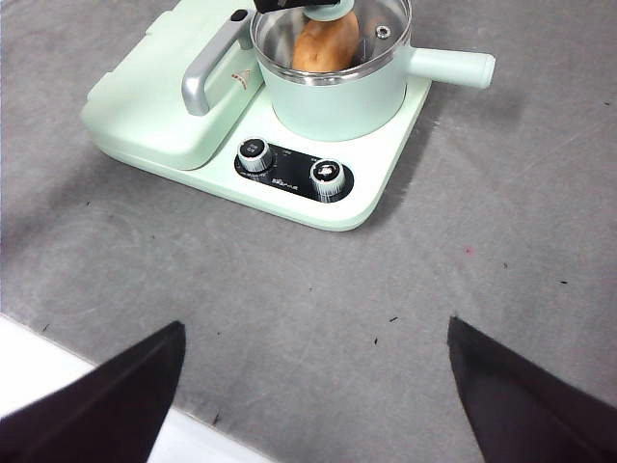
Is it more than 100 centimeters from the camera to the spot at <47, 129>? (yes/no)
no
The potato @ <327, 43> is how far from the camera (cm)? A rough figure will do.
Its depth is about 43 centimeters.
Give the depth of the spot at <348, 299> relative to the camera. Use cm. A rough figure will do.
Maybe 43 centimeters.
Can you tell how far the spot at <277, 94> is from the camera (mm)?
Its depth is about 444 millimeters.
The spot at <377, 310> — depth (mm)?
424 millimeters or so.
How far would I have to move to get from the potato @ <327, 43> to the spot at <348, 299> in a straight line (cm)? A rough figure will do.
Roughly 25 centimeters.
